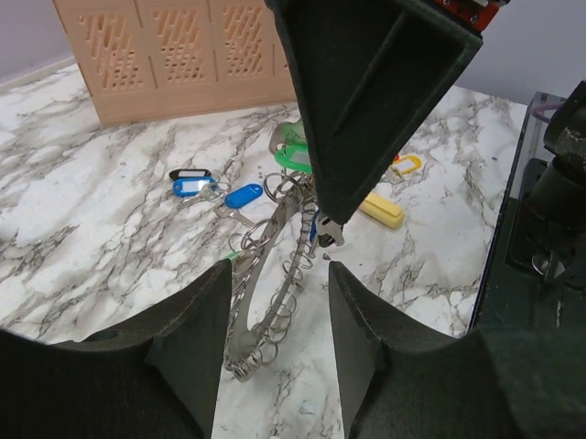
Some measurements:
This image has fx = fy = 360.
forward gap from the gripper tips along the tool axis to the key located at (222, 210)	17.9 centimeters
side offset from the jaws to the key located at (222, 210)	left: 7.2 centimeters
